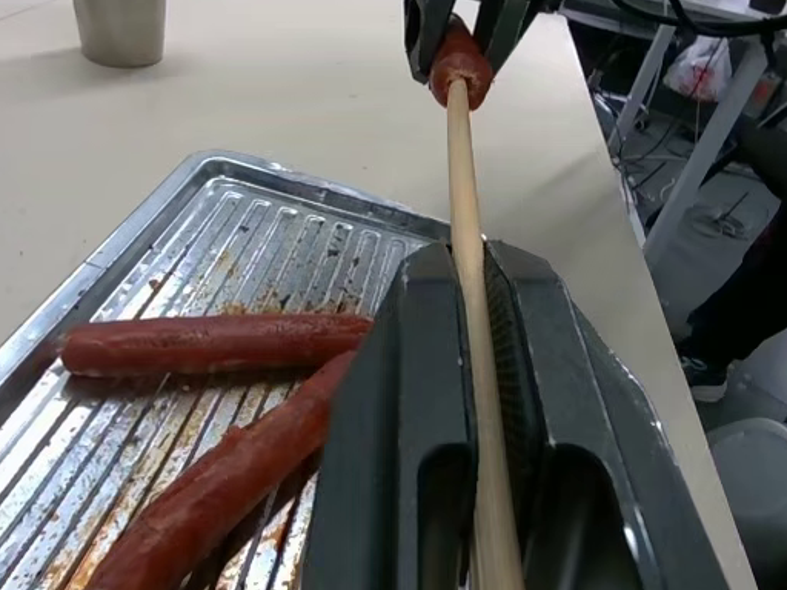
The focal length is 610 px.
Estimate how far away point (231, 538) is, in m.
0.156
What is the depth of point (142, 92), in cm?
36.9
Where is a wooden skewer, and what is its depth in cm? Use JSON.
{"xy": [495, 561], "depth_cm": 6.3}
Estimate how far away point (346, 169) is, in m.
0.330
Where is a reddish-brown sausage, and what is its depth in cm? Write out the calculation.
Position in the image: (182, 526)
Edge pixels: (205, 457), (254, 508)
Size in the image = √((254 - 205)² + (508 - 457)²) = 71 px
Real size ≈ 1.8 cm
Distance from the camera = focal length × real size / size in the image = 610 × 1.8 / 71 = 15.5 cm
